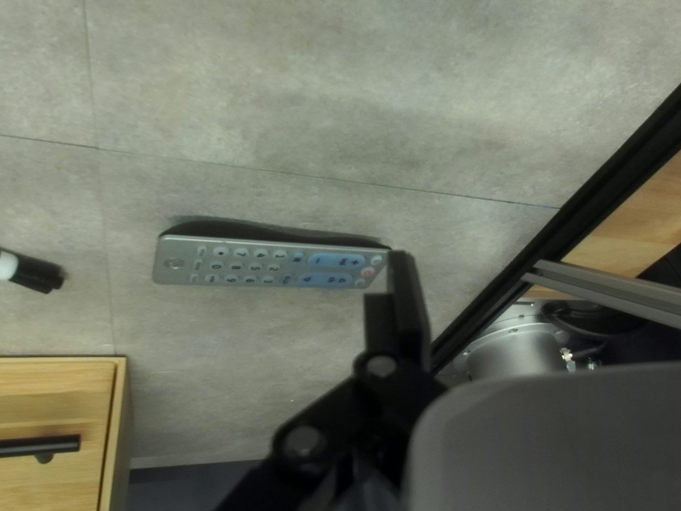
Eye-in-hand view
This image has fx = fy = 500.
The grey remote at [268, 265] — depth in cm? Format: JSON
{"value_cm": 32.8}
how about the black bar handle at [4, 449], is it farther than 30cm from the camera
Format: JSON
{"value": true}
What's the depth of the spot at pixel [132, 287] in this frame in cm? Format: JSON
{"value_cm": 37.3}
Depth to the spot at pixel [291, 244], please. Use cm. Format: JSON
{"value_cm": 32.0}
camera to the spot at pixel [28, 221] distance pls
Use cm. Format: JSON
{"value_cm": 30.6}
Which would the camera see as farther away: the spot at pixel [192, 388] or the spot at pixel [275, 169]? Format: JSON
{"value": "spot at pixel [192, 388]"}
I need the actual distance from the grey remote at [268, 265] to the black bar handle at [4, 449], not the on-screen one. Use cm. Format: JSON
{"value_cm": 22.9}
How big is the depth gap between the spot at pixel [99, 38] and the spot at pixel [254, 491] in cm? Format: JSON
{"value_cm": 12.9}
